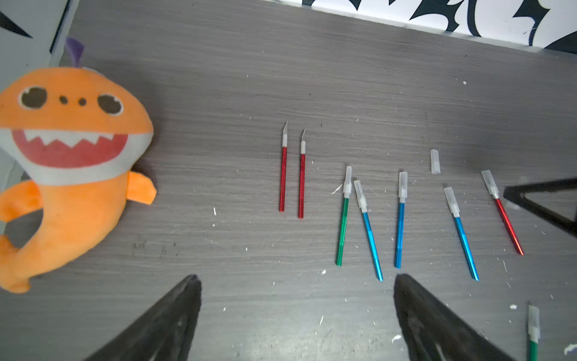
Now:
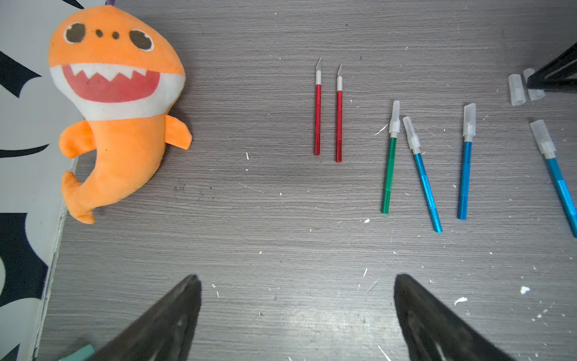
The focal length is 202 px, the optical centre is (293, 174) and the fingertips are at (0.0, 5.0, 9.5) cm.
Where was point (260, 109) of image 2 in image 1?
[229, 165]
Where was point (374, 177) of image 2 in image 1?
[330, 232]
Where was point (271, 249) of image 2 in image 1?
[235, 305]
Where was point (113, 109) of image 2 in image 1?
[71, 174]
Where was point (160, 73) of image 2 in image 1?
[128, 135]
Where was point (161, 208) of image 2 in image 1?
[115, 268]
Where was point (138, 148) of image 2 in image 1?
[95, 211]
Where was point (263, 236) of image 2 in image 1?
[227, 292]
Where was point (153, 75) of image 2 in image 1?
[120, 138]
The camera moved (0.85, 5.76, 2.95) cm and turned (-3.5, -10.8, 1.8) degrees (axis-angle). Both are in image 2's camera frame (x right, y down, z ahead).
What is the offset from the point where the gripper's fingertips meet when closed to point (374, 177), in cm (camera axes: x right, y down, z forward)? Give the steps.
Same point in image 1: (330, 232)
Lens distortion: small, but non-square pixels can throw off triangulation
Depth by eye ≈ 26.5 cm
Right of the camera ≈ 10.5 cm
Down from the camera ≈ 0.5 cm
Offset = (right, down, depth) - fingertips = (10.5, 0.5, 26.5) - (0.0, 5.0, 9.5) = (10.5, -4.5, 17.0) cm
Between the fingers? no
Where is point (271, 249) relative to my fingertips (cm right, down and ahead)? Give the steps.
Same point in image 1: (235, 305)
Lens distortion: small, but non-square pixels can throw off triangulation
Depth by eye ≈ 25.4 cm
Right of the camera ≈ -2.8 cm
Down from the camera ≈ 8.9 cm
Offset = (right, down, depth) - fingertips = (-2.8, 8.9, 25.4) - (0.0, 5.0, 9.5) = (-2.8, 3.9, 15.9) cm
Between the fingers? no
